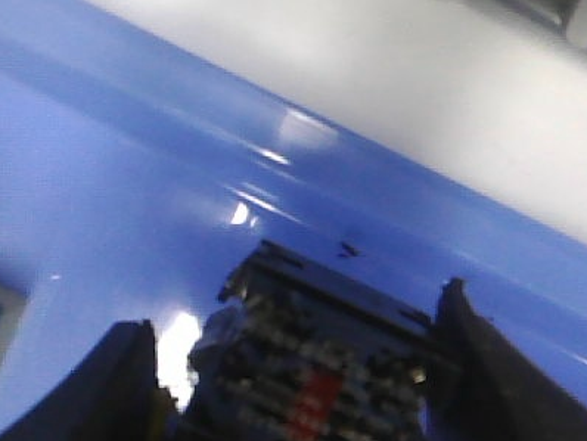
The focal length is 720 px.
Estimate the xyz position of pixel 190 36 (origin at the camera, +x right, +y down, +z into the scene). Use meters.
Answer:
(-0.026, -0.047, 0.185)

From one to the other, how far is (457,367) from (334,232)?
2.97 inches

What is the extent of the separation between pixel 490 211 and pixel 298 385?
0.069m

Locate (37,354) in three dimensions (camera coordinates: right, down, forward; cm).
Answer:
(-6.6, 3.5, 19.0)

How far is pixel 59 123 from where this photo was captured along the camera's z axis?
183mm

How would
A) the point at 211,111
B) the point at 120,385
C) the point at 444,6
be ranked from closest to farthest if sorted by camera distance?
the point at 120,385 → the point at 211,111 → the point at 444,6

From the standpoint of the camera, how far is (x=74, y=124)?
0.183m

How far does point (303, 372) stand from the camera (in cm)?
10.8

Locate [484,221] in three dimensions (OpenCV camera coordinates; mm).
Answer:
(41, 0, 156)

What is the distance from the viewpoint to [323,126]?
15.4 cm

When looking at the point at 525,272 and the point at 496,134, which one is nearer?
the point at 525,272

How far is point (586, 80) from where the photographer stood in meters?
0.183

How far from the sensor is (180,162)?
0.183 metres

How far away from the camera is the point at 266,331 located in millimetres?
110

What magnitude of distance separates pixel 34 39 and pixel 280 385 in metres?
0.098

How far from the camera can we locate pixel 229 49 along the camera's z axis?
185mm

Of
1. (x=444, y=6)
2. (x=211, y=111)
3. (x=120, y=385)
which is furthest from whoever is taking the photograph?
(x=444, y=6)

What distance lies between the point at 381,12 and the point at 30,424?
0.133 m

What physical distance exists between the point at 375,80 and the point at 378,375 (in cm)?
9.6

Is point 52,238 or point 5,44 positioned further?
point 52,238

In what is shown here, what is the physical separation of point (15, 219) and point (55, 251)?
1.3cm

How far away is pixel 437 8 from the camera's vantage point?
0.182 meters

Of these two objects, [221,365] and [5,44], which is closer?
[221,365]
